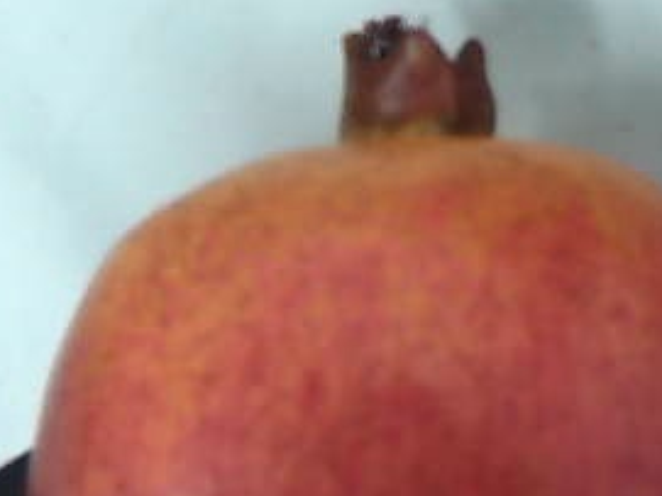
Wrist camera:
Depth estimate for the surface at (203, 350), please. [metres] Digits only.
0.083

How far does the camera sit from the surface at (267, 419)? [metres] Digits only.
0.079

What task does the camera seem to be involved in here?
It seems to be getting close to a piece of fruit, perhaps to pick it up.

Estimate the camera's range to the surface at (147, 57). [metres] Digits only.
0.155

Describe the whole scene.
A pomegranate with mottled red and orange skin fills most of the view, with its brownish-red crown pointing up. Behind it is a plain, pale background with soft grey shadows. A small dark patch shows at the bottom left corner.

What's the distance to the pomegranate near (426, 455) from the camera position? [metres] Digits only.
0.076

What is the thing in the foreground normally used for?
Eating or making juice.

